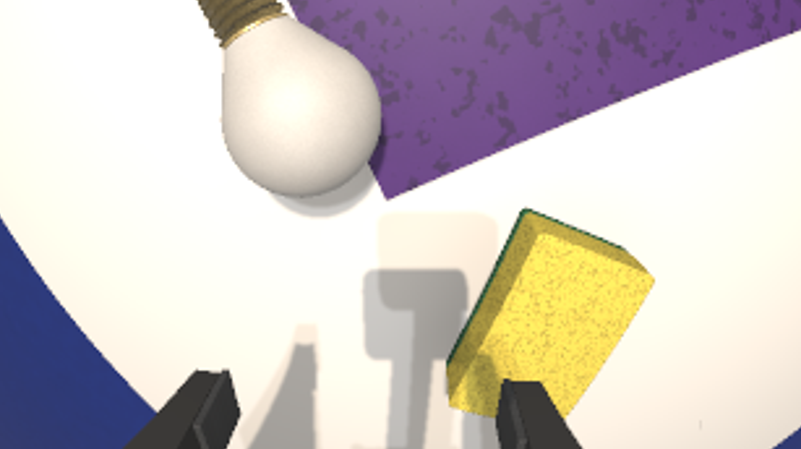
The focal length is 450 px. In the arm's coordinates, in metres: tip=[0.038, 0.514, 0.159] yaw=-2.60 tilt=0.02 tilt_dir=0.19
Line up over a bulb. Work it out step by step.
Bulb: pixel (285, 90)
Going straight down, the gripper lands at: (390, 235)
Gap right in the image: about -0.026 m
Gap up in the image: about 0.063 m
Image right, in the arm's axes = (cos(yaw), sin(yaw)) = (cos(-2.60), sin(-2.60)) = (-0.857, -0.516)
Image up, in the arm's axes = (-sin(yaw), cos(yaw)) = (0.516, -0.857)
Move = gap right * image right + gap up * image up = -0.026 * (-0.857, -0.516) + 0.063 * (0.516, -0.857) = (0.055, -0.041) m
New position = tip + move = (0.038, 0.514) + (0.055, -0.041) = (0.093, 0.473) m
Length of the move = sqrt(0.055^2 + (-0.041)^2) = 0.069 m
Lined up before moving (within 0.02 m)? 0.069 >= 0.02, so no
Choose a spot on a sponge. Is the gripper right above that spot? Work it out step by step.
Sponge: pixel (546, 314)
Going straight down, the gripper lands at: (390, 235)
Gap right in the image: about 0.061 m
Gap up in the image: about -0.018 m
Image right, in the arm's axes = (cos(yaw), sin(yaw)) = (cos(-2.60), sin(-2.60)) = (-0.857, -0.516)
Image up, in the arm's axes = (-sin(yaw), cos(yaw)) = (0.516, -0.857)
Move = gap right * image right + gap up * image up = 0.061 * (-0.857, -0.516) + (-0.018) * (0.516, -0.857) = (-0.062, -0.016) m
New position = tip + move = (0.038, 0.514) + (-0.062, -0.016) = (-0.024, 0.498) m
Length of the move = sqrt((-0.062)^2 + (-0.016)^2) = 0.064 m
Lined up (within 0.02 m)? 0.064 >= 0.02, so no
